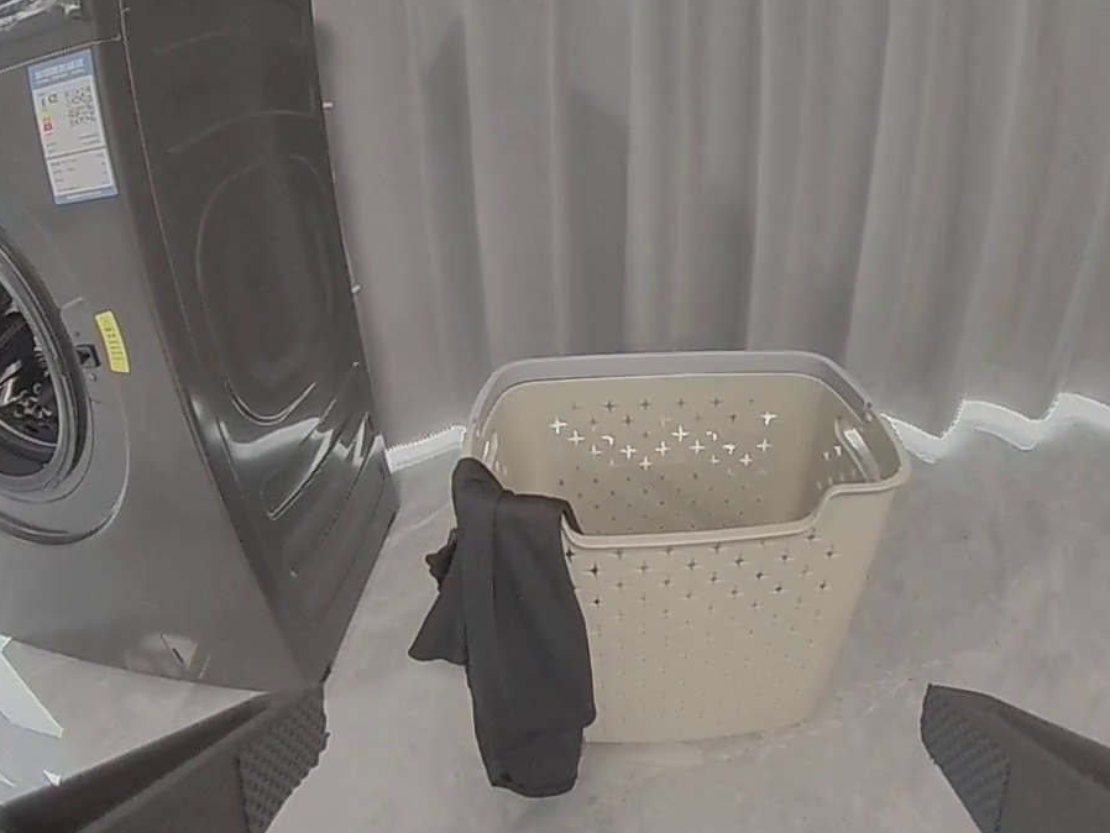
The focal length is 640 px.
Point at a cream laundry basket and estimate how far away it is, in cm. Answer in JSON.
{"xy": [733, 487], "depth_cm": 76.4}
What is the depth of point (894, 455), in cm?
52.4
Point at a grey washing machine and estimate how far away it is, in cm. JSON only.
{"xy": [57, 171], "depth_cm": 38.7}
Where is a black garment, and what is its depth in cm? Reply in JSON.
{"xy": [502, 619], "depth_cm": 47.2}
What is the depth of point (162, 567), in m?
0.57
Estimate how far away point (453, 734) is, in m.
0.65
